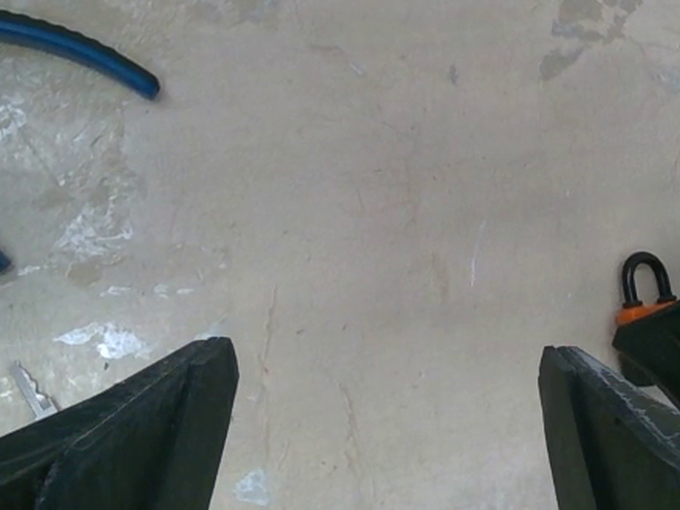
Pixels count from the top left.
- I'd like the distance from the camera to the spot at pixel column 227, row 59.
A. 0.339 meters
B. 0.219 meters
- A
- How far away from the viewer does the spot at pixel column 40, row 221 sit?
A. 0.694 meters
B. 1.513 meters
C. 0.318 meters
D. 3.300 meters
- C
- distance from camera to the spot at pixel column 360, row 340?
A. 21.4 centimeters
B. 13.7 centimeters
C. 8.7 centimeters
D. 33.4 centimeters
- D
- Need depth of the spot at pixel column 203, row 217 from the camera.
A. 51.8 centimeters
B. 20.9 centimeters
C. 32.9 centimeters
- C
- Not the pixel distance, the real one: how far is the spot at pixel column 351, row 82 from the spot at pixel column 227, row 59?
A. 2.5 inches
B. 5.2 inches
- A
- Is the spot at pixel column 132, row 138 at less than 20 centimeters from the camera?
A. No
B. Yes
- A
